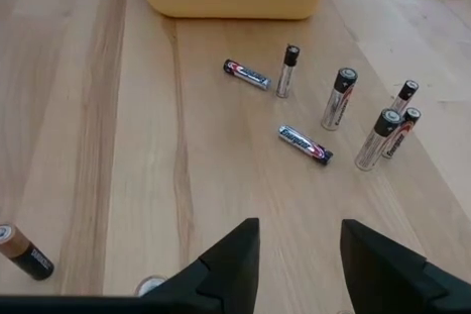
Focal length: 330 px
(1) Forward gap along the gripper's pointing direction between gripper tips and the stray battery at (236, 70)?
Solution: 19.2 cm
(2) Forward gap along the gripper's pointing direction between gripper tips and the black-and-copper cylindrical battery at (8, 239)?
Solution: 1.5 cm
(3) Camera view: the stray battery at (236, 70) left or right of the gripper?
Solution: left
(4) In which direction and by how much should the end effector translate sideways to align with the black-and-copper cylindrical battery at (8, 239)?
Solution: 11.6 cm left
